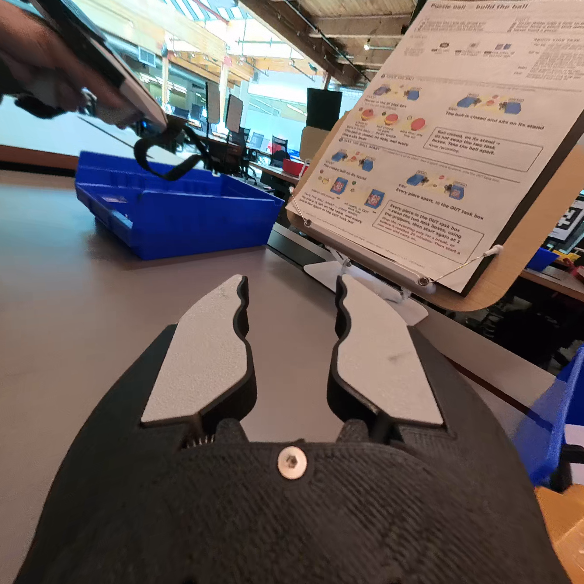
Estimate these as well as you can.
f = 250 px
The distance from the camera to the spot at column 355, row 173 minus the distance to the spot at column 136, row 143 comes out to 7.8 centimeters.
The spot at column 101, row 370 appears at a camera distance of 20.2 centimeters.
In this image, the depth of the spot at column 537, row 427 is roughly 19.3 centimeters.
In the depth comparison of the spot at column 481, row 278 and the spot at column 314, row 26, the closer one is the spot at column 481, row 278.
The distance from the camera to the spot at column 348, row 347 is 8.2 centimeters.
